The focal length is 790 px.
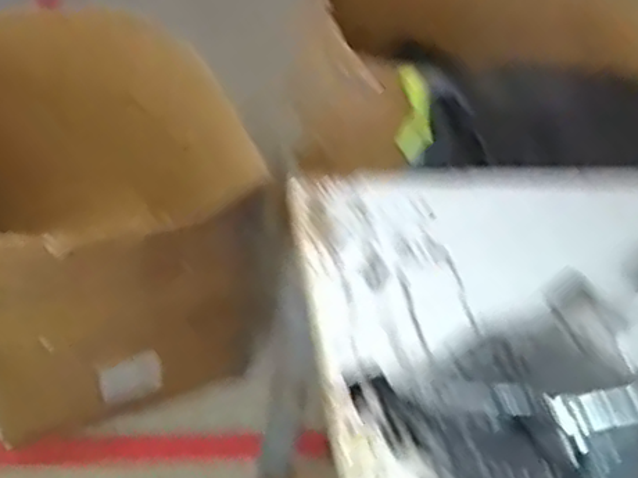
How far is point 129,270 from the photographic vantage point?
1160 millimetres

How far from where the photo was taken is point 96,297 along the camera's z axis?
1172 mm

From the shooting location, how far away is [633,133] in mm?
1373

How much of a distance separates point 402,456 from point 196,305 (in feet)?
2.283

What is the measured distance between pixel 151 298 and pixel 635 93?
34.46 inches

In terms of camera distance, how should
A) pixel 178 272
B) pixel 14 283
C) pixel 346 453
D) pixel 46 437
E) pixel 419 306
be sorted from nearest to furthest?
pixel 346 453, pixel 419 306, pixel 14 283, pixel 178 272, pixel 46 437

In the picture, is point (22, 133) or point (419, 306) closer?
point (419, 306)

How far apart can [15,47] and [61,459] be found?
2.342 ft

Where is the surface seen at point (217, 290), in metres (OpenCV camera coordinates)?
(-0.162, 0.081, 1.251)

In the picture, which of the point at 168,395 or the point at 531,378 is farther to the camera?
the point at 168,395

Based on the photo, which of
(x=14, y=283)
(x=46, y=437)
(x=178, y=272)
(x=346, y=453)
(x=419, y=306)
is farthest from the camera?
(x=46, y=437)

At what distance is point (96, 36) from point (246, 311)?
1.796ft

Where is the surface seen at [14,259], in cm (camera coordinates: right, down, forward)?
(-41.2, 2.8, 105.0)

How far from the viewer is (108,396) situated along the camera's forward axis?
52.18 inches

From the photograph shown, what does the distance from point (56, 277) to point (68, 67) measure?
449 millimetres

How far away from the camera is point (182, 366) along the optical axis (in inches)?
52.72

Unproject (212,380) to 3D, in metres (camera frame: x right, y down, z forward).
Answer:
(-0.186, 0.248, 1.392)

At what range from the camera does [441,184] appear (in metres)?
0.875

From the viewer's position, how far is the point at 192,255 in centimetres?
118.3

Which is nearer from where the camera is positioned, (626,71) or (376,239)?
(376,239)

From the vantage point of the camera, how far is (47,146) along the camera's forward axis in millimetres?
1428

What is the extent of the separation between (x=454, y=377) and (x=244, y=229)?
57.8 centimetres

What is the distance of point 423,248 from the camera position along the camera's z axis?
0.790m
